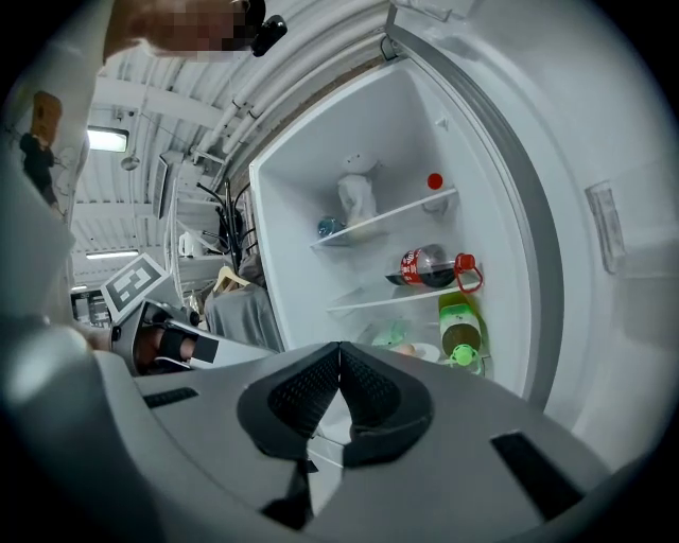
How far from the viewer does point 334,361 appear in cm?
9.6

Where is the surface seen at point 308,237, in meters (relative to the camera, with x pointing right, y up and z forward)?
(-0.098, 0.091, 0.476)

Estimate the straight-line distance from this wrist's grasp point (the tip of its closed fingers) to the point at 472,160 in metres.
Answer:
0.282

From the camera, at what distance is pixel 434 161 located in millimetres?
339

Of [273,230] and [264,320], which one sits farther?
[264,320]

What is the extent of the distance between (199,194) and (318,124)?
48.90 inches

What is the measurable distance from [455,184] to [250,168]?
0.514m

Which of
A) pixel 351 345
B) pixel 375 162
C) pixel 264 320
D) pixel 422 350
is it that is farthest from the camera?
pixel 264 320

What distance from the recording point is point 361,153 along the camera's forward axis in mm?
392

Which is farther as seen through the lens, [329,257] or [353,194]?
[329,257]

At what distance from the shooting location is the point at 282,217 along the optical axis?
40.7 cm

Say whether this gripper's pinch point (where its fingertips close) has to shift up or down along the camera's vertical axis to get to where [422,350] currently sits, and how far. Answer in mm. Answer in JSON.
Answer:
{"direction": "down", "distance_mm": 166}

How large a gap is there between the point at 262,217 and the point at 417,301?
1.952ft

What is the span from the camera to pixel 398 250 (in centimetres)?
61.2

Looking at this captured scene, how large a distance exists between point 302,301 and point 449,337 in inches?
13.92

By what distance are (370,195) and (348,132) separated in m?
0.199

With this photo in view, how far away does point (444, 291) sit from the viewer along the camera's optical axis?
30.7cm

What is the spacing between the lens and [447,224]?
48.2 cm

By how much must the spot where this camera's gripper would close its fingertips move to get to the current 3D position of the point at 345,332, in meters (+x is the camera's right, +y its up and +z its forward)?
(0.023, -0.170, 0.416)

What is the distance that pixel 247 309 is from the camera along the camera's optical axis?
1.914ft

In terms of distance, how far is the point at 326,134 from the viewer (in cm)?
31.1

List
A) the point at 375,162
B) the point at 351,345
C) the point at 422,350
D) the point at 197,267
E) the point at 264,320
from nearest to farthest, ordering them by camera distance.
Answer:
1. the point at 351,345
2. the point at 422,350
3. the point at 375,162
4. the point at 264,320
5. the point at 197,267

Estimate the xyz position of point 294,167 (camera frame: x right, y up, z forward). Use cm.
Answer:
(-12.8, 27.7, 39.4)

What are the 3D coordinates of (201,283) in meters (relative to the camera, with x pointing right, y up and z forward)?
(-1.705, -0.206, 1.596)

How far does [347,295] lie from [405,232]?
330mm

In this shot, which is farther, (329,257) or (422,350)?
(329,257)

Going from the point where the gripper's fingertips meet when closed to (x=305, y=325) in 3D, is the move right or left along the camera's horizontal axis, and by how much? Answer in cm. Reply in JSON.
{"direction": "left", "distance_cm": 8.3}
